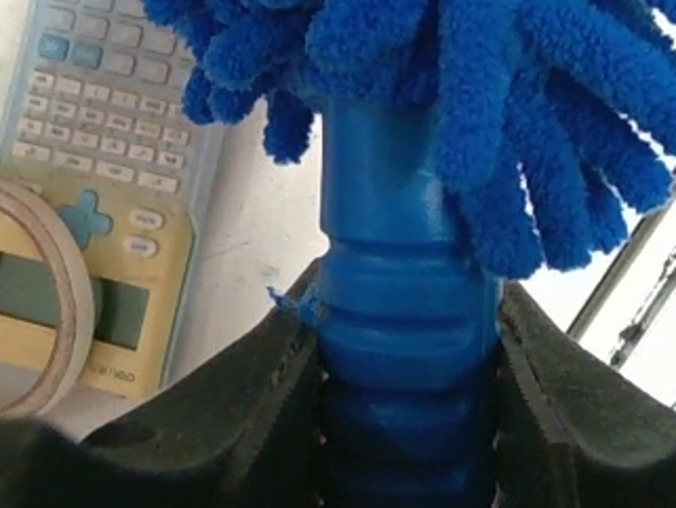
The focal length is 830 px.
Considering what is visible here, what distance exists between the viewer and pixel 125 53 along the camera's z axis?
299mm

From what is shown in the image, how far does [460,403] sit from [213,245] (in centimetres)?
21.9

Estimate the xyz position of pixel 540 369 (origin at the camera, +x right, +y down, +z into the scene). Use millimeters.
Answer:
(24, 13, 96)

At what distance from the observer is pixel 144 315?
0.31 metres

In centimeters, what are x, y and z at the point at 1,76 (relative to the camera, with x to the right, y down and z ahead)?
(-12.9, -6.8, 32.5)

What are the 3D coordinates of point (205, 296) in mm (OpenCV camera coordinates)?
(-49, 15, 316)

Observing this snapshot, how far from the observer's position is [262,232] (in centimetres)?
31.1

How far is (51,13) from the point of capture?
0.994ft

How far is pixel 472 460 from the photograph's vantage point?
107 mm

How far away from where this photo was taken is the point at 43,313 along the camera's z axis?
31.3cm

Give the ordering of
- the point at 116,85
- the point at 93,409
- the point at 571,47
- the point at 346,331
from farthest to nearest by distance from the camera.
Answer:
1. the point at 93,409
2. the point at 116,85
3. the point at 346,331
4. the point at 571,47

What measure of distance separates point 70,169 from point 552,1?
0.25 metres

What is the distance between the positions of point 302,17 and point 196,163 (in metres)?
0.21

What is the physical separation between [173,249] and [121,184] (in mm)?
30

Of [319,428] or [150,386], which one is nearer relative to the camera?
[319,428]

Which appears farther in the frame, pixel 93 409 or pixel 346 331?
pixel 93 409

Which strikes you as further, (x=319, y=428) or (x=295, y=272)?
(x=295, y=272)

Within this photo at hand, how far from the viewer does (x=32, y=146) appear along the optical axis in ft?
1.01

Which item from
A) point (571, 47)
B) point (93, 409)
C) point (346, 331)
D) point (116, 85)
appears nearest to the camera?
point (571, 47)

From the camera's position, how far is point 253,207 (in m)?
0.31

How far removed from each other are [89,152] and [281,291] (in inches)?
3.35

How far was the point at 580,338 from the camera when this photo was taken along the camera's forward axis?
0.29 metres

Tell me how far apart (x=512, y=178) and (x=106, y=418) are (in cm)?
26.4
